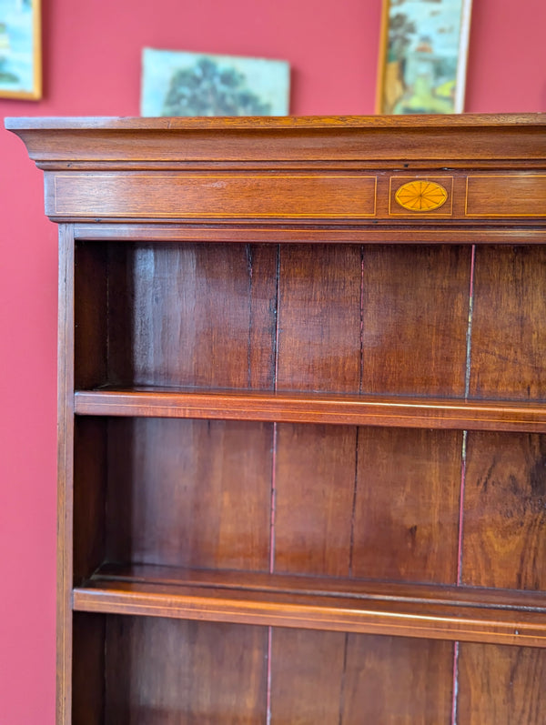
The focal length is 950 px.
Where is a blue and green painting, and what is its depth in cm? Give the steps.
Pixel: (213, 85)
Edges: (142, 81), (288, 88)
Size in pixels = √((288 − 142)² + (88 − 81)²) = 146 px
Actual size ≈ 26.2 cm
Distance from the camera = focal length × actual size / size in pixels = 950 × 26.2 / 146 = 170.5 cm
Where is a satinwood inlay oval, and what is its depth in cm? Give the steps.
Pixel: (421, 196)
Edges: (394, 196), (447, 195)
Size in pixels = √((447 − 394)² + (196 − 195)²) = 53 px
Actual size ≈ 8.0 cm
Distance from the camera = focal length × actual size / size in pixels = 950 × 8.0 / 53 = 143.4 cm
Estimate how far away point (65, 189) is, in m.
1.498
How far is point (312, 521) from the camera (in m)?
1.677
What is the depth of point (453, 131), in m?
1.417
